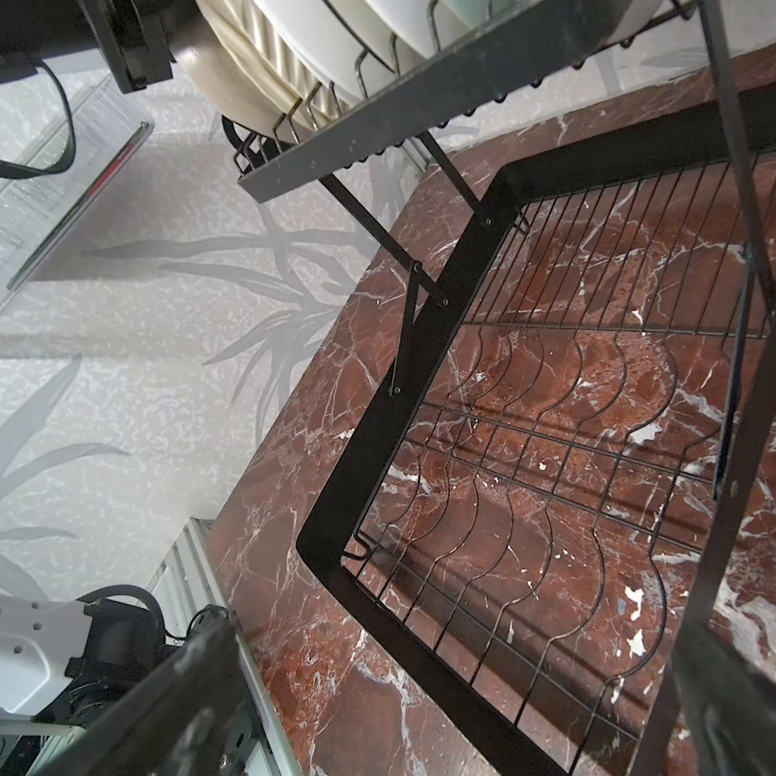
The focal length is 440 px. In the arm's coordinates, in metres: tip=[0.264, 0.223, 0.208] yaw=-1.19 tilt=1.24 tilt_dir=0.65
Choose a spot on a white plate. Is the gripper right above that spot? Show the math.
White plate: pixel (313, 30)
Spot straight below the gripper: (700, 717)
Error right in the picture: about 0.000 m
Error up in the picture: about 0.159 m
Picture right, in the arm's axes = (cos(yaw), sin(yaw)) = (cos(-1.19), sin(-1.19)) = (0.372, -0.928)
Picture up, in the arm's axes = (-sin(yaw), cos(yaw)) = (0.928, 0.372)
Move = error right * picture right + error up * picture up = 0.000 * (0.372, -0.928) + 0.159 * (0.928, 0.372) = (0.148, 0.059) m
Goal = tip + move = (0.264, 0.223) + (0.148, 0.059) = (0.412, 0.282) m
Length of the move = sqrt(0.148^2 + 0.059^2) = 0.159 m
Lined up (within 0.02 m)? 0.159 >= 0.02, so no
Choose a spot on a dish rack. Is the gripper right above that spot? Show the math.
Dish rack: pixel (529, 507)
Spot straight below the gripper: (700, 717)
Error right in the picture: about -0.080 m
Error up in the picture: about 0.125 m
Picture right, in the arm's axes = (cos(yaw), sin(yaw)) = (cos(-1.19), sin(-1.19)) = (0.372, -0.928)
Picture up, in the arm's axes = (-sin(yaw), cos(yaw)) = (0.928, 0.372)
Move = error right * picture right + error up * picture up = -0.080 * (0.372, -0.928) + 0.125 * (0.928, 0.372) = (0.086, 0.121) m
Goal = tip + move = (0.264, 0.223) + (0.086, 0.121) = (0.350, 0.344) m
Length of the move = sqrt(0.086^2 + 0.121^2) = 0.148 m
Lined up (within 0.02 m)? 0.148 >= 0.02, so no
